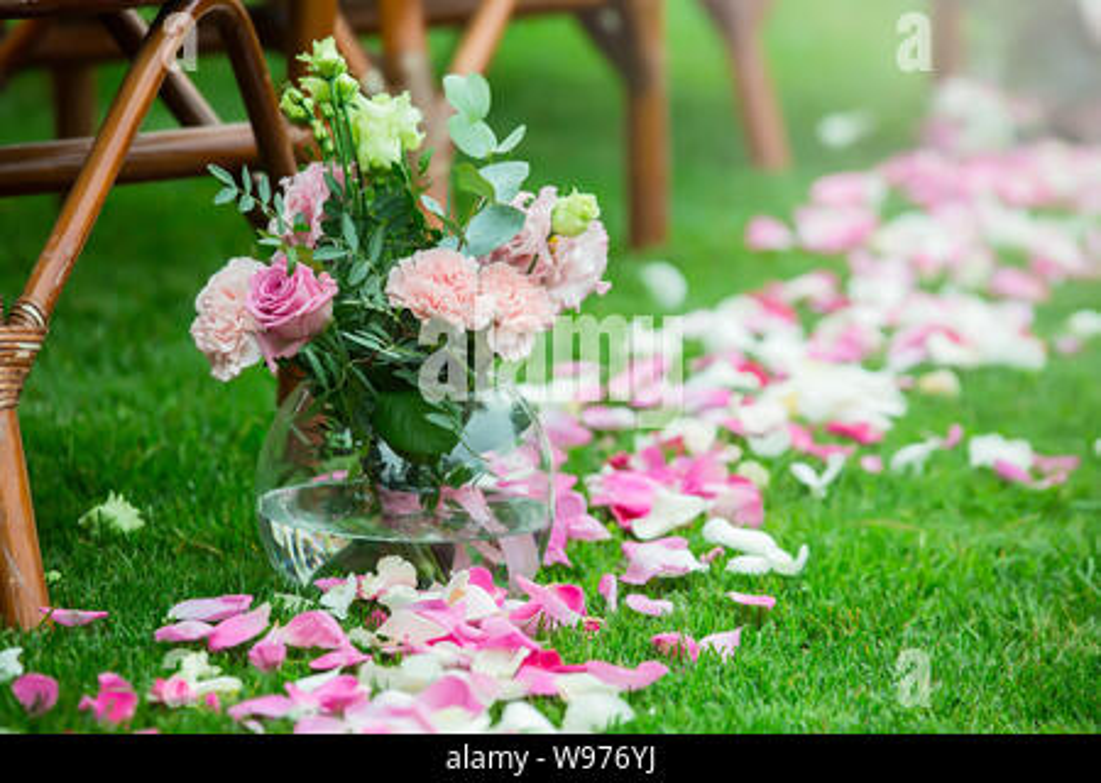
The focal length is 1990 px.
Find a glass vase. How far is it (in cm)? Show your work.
Position in the image: (404, 495)
Edge pixels: (258, 497), (551, 490)
Span in pixels = sqrt((551 - 258)^2 + (497 - 490)^2) = 293 px
Actual span ≈ 17.5 cm
Depth = focal length * actual span / span in pixels = 1990 * 17.5 / 293 = 118.9 cm
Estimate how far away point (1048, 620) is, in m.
1.22
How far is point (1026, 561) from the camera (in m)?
1.31
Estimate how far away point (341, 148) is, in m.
1.15
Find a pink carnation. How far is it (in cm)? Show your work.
Position in the image: (226, 321)
Edge pixels: (223, 380), (231, 260)
Span in pixels = sqrt((231 - 223)^2 + (380 - 260)^2) = 120 px
Actual span ≈ 6.8 cm
Depth = focal length * actual span / span in pixels = 1990 * 6.8 / 120 = 112.8 cm
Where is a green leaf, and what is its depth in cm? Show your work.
Position in the image: (412, 426)
Edge pixels: (375, 400), (448, 451)
Span in pixels = sqrt((448 - 375)^2 + (451 - 400)^2) = 89 px
Actual span ≈ 5.2 cm
Depth = focal length * actual span / span in pixels = 1990 * 5.2 / 89 = 116.3 cm
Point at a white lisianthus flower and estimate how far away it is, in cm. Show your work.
Position in the image: (385, 130)
Edge pixels: (365, 170), (402, 94)
Span in pixels = sqrt((402 - 365)^2 + (170 - 94)^2) = 85 px
Actual span ≈ 4.8 cm
Depth = focal length * actual span / span in pixels = 1990 * 4.8 / 85 = 112.4 cm
